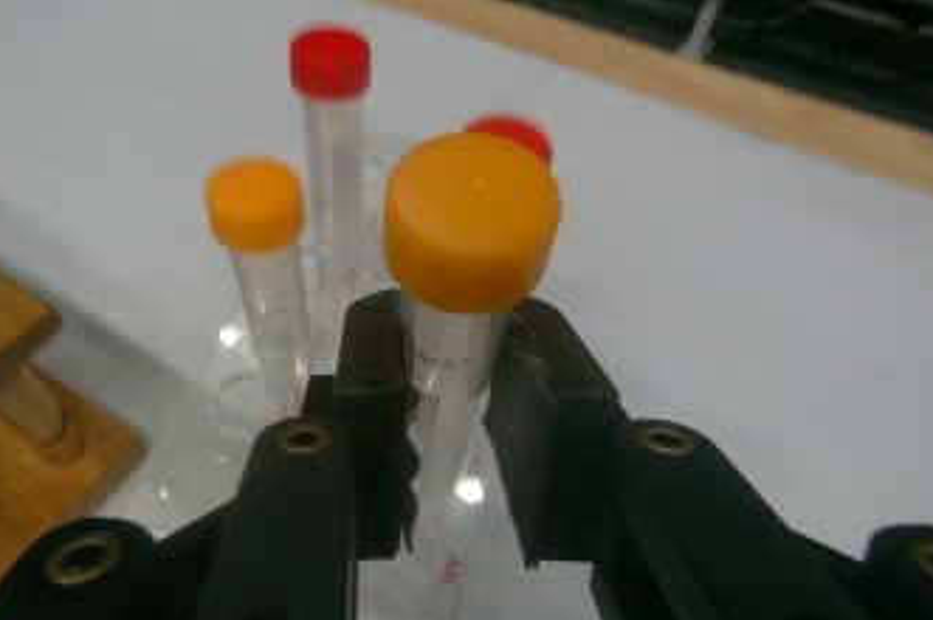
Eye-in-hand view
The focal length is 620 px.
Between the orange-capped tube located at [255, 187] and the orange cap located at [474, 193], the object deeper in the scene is the orange-capped tube.
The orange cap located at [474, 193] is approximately 0.6 inches in width.
